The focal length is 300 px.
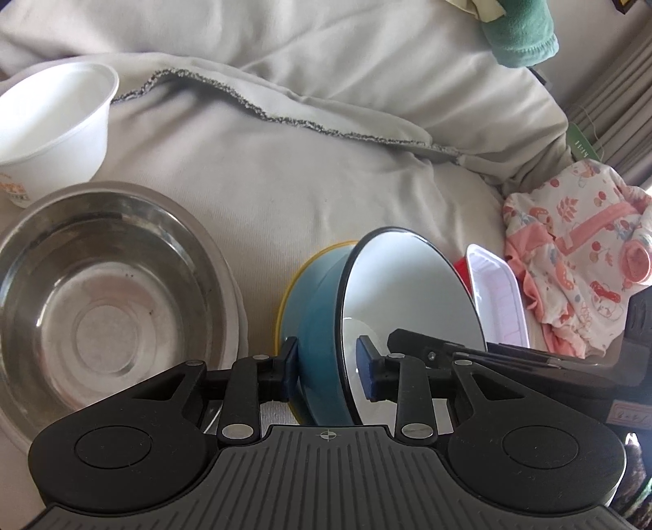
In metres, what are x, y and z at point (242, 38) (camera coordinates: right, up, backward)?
(-0.111, 0.304, -0.307)

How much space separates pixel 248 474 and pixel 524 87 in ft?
2.264

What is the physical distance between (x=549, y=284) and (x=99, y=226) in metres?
0.600

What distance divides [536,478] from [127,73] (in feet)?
1.507

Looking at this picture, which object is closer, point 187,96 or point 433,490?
point 433,490

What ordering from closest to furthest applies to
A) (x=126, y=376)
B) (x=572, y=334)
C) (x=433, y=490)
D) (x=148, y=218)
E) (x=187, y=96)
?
(x=433, y=490)
(x=126, y=376)
(x=148, y=218)
(x=187, y=96)
(x=572, y=334)

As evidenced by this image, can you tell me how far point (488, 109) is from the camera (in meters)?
0.467

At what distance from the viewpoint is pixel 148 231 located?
6.83 inches

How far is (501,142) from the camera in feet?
1.763

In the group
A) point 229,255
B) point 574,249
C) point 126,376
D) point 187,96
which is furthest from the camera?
point 574,249

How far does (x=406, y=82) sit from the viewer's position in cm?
41.4

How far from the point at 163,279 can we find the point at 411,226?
27.5 centimetres

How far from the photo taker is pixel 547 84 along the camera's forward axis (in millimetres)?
633

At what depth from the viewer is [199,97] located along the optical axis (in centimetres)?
29.9

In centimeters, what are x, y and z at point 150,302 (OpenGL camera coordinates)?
(-11.6, -2.2, -17.7)

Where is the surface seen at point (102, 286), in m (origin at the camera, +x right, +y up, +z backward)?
(-0.152, -0.012, -0.166)

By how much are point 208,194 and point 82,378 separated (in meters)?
0.183

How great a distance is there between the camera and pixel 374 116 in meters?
0.442

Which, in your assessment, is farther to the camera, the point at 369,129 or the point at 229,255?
the point at 369,129

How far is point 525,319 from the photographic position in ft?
1.312

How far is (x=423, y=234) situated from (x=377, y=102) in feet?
0.830

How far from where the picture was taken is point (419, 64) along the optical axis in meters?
0.386
